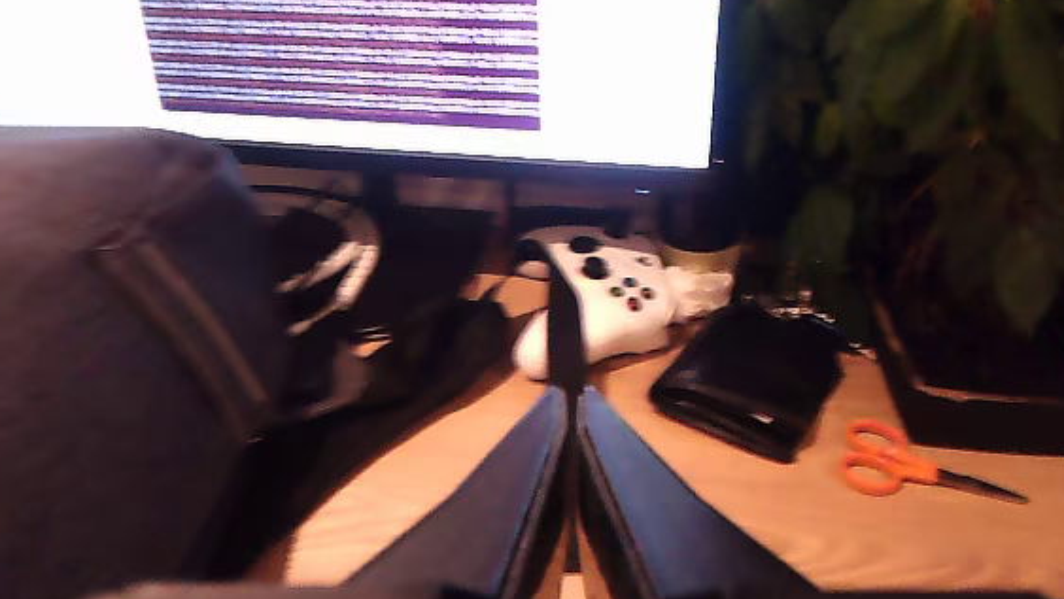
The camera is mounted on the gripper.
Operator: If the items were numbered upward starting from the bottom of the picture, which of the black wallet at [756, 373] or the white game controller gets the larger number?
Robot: the white game controller
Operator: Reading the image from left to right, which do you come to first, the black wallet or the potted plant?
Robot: the black wallet
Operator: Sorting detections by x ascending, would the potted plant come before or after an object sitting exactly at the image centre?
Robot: after
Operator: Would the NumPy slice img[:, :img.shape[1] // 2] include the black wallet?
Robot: no
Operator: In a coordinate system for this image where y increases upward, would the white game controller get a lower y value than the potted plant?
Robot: yes
